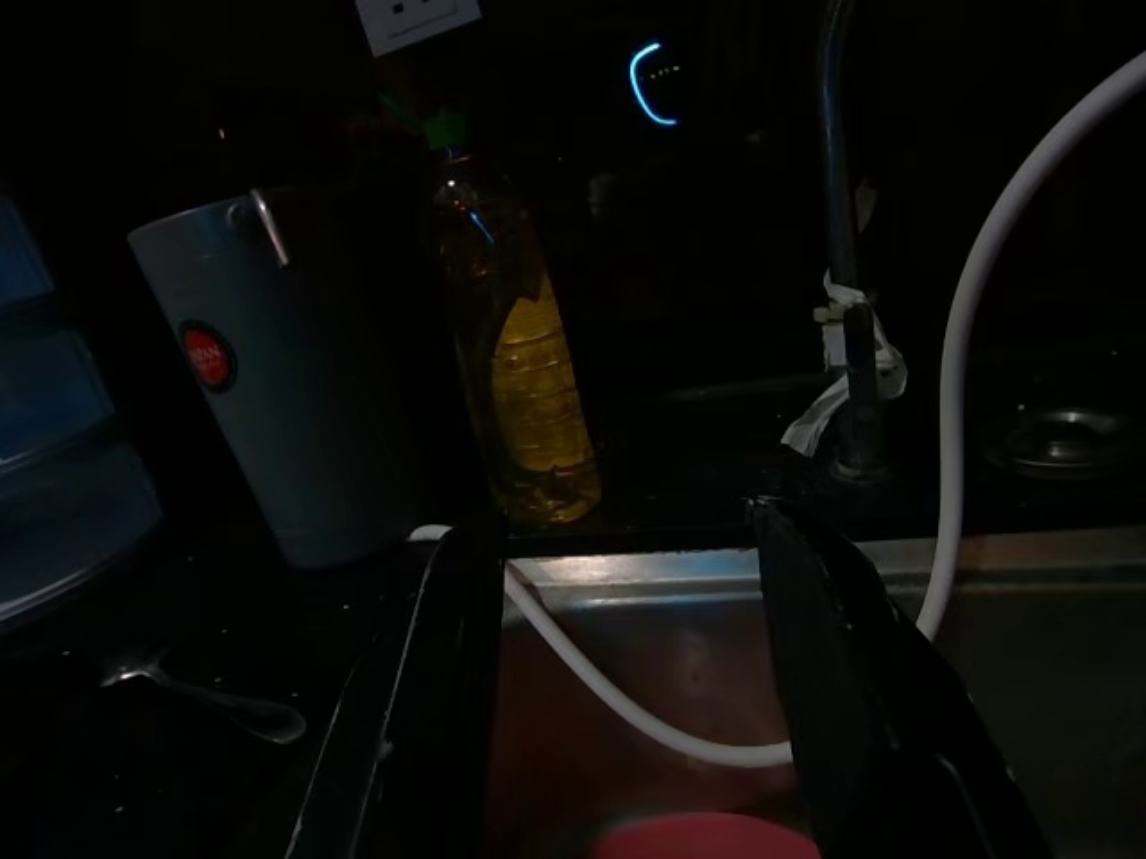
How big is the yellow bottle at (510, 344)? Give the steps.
Real span: about 25.3 cm
Edge pixels: (455, 117), (553, 522)
Span in pixels = sqrt((553 - 455)^2 + (522 - 117)^2) = 417 px
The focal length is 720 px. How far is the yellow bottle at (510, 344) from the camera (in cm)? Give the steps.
Distance = focal length * real span / span in pixels = 720 * 25.3 / 417 = 43.7 cm
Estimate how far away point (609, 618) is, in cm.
42.5
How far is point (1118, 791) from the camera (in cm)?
37.3
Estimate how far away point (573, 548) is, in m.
0.450
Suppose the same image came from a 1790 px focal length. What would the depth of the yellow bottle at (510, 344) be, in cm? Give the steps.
Distance = focal length * real span / span in pixels = 1790 * 25.3 / 417 = 108.6 cm
